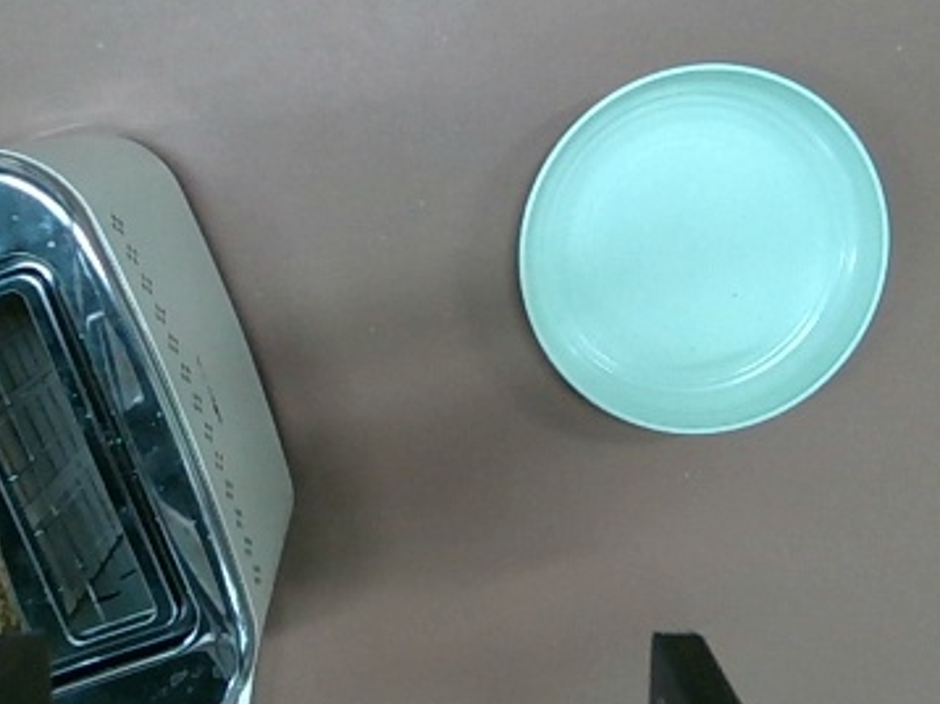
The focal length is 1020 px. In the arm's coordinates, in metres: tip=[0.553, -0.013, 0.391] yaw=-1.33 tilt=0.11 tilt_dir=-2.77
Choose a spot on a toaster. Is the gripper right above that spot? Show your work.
Toaster: at (32, 282)
Spot straight below the gripper: (388, 242)
Gap right in the picture ≈ -0.127 m
Gap up in the picture ≈ 0.020 m, after correcting for the viewing angle (in raw pixels, the point is below the landing spot)
Picture right, in the arm's axes = (cos(yaw), sin(yaw)) = (cos(-1.33), sin(-1.33)) = (0.238, -0.971)
Picture up, in the arm's axes = (-sin(yaw), cos(yaw)) = (0.971, 0.238)
Move = gap right × picture right + gap up × picture up = -0.127 × (0.238, -0.971) + 0.020 × (0.971, 0.238) = (-0.011, 0.128) m
Target = tip + move = (0.553, -0.013) + (-0.011, 0.128) = (0.542, 0.115) m
Length of the move = √((-0.011)² + 0.128²) = 0.128 m
Lined up (within 0.02 m)? 0.128 ≥ 0.02, so no
